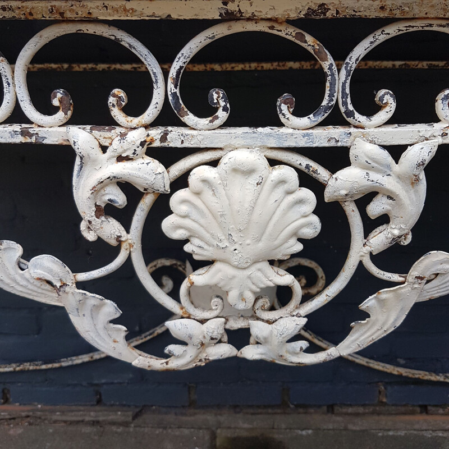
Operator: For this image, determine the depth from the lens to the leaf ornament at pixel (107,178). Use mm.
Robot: approx. 797mm
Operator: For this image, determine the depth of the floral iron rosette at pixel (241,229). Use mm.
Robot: approx. 815mm
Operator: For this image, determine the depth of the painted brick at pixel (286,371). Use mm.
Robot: approx. 1306mm
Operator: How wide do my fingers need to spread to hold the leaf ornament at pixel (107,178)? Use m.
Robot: approx. 0.112m
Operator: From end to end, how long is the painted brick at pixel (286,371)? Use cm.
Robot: approx. 18.3cm
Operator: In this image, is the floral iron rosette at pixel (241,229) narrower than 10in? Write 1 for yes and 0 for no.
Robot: 1
